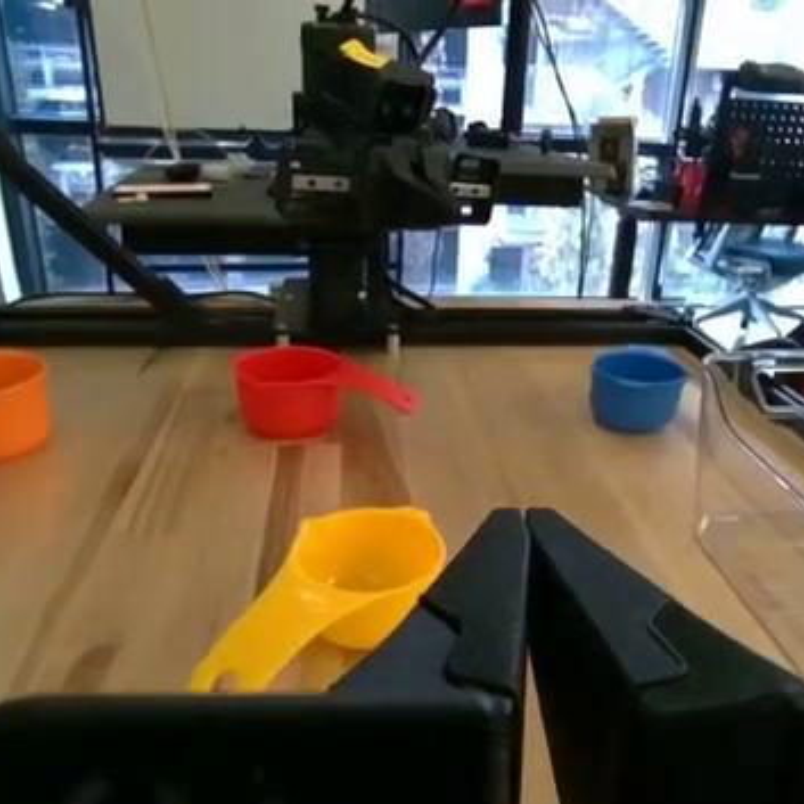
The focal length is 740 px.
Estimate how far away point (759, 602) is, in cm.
39.3
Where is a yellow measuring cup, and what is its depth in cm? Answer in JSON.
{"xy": [367, 554], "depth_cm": 37.7}
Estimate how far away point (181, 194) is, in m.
1.17
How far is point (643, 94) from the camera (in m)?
2.90
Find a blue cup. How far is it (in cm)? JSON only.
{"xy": [641, 376], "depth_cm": 62.3}
